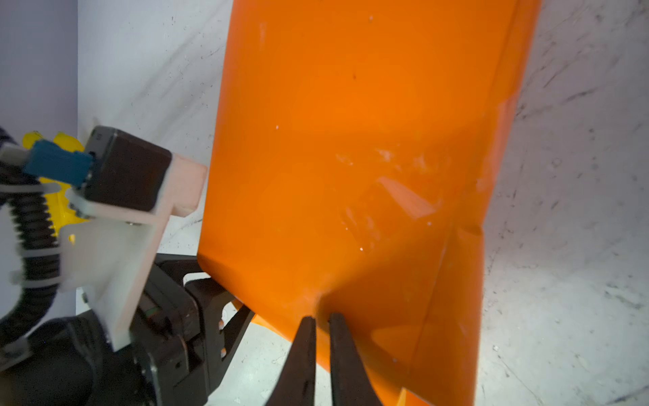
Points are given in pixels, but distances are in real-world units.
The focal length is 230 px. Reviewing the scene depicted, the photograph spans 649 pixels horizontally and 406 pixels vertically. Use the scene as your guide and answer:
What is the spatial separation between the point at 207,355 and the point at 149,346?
36 mm

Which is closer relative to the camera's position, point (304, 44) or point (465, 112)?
point (465, 112)

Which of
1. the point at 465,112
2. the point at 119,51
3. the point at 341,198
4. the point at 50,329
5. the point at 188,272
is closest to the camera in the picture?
the point at 465,112

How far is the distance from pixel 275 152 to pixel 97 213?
7.4 cm

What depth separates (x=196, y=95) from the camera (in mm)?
255

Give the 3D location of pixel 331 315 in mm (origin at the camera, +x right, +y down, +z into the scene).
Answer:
(5, 44, 91)

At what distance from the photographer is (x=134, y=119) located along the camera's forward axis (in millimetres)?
322

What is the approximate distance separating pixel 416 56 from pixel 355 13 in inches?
1.14

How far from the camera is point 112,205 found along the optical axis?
94mm

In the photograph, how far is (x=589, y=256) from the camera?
115 millimetres

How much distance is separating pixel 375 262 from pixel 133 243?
4.42 inches

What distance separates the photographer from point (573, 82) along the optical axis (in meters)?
0.12

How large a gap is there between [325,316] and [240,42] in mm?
126

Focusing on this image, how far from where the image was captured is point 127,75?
32.9 centimetres

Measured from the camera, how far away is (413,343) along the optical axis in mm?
76

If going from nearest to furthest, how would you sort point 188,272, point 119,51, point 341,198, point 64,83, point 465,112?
point 465,112 < point 341,198 < point 188,272 < point 119,51 < point 64,83

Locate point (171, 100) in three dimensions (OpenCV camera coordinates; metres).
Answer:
(-0.181, -0.109, 0.278)

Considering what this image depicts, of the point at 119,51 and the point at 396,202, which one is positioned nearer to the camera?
the point at 396,202

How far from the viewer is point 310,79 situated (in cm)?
9.4

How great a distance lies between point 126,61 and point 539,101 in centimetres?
46.8

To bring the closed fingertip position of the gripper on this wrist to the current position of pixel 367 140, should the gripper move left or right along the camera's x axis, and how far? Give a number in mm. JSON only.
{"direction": "right", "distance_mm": 18}

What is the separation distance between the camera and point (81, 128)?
16.20 inches

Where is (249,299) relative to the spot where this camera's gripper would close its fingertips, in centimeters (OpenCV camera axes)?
(-3.6, 0.0, 2.5)

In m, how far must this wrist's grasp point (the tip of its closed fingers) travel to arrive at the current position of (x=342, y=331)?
0.02

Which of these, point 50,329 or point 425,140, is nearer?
point 425,140

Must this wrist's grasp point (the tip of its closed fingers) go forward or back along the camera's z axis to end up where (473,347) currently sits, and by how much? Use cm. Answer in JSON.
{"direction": "back", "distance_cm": 2.4}

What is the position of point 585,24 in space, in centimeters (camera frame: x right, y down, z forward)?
(13.3, -8.1, 11.4)
